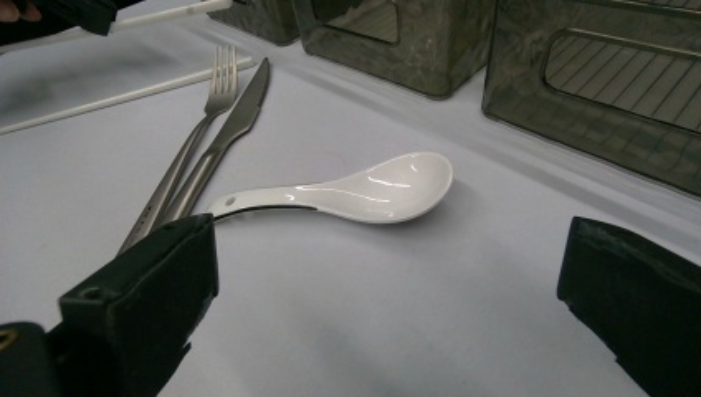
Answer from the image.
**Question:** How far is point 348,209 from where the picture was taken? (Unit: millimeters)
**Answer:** Close to 185 mm.

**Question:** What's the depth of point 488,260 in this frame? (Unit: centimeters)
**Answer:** Approximately 15.8 cm.

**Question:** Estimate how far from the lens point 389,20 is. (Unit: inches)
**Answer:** Point 389,20 sits about 13.1 in away.

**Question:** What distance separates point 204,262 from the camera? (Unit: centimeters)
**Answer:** Maybe 7.9 cm.

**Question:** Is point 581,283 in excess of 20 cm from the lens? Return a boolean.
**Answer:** False

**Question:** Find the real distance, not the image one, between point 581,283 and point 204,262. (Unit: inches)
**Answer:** About 3.2 in, straight-line.

